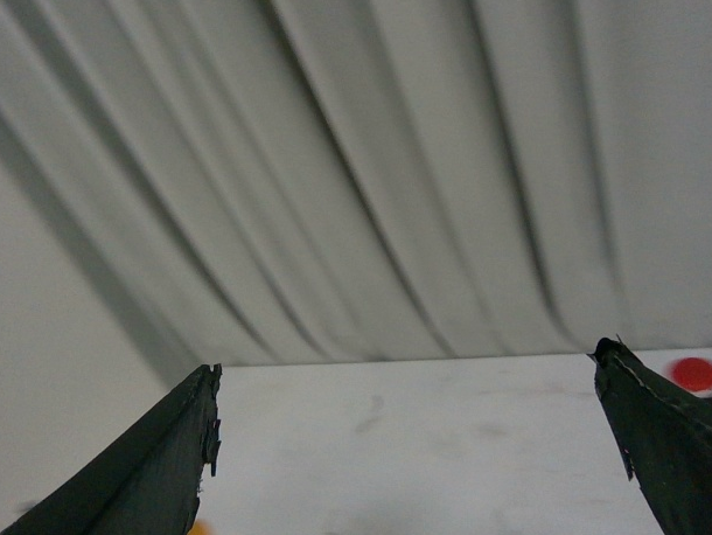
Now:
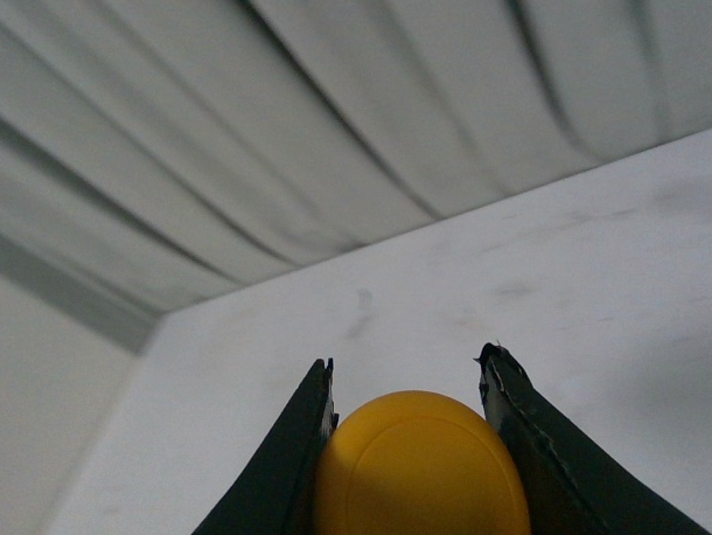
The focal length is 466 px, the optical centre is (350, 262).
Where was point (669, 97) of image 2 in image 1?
[632, 319]
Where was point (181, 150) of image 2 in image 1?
[273, 252]
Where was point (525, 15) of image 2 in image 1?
[535, 240]
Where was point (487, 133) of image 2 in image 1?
[498, 306]
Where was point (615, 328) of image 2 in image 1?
[556, 480]
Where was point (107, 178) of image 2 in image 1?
[211, 254]
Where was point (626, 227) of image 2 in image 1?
[586, 405]
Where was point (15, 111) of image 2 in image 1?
[169, 194]
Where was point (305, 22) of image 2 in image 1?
[388, 203]
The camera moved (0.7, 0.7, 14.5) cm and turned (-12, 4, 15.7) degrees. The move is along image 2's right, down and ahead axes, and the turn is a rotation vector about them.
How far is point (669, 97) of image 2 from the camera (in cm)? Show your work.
In image 1: (632, 319)
Lens distortion: small
With the camera's turn undone = (632, 319) rotated by (12, -4, -15.7) degrees = (584, 150)
Shift in x = 584 − 669 = -85 px
Pixels from centre = 584 − 350 = 234 px
Depth = (focal length × move right − pixels from centre × move ahead) / shift = (466 × 0.7 − 234 × 14.5) / (-85) = (326.2 − 3393) / (-85) = -3066.8 / (-85) = 36.1 cm
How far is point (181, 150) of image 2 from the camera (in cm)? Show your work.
In image 1: (273, 252)
Lens distortion: small
With the camera's turn undone = (273, 252) rotated by (12, -4, -15.7) degrees = (224, 180)
Shift in x = 224 − 181 = 43 px
Pixels from centre = 224 − 350 = -126 px
Depth = (focal length × move right − pixels from centre × move ahead) / shift = (466 × 0.7 − (-126) × 14.5) / 43 = (326.2 − (-1827)) / 43 = 2153.2 / 43 = 50.1 cm
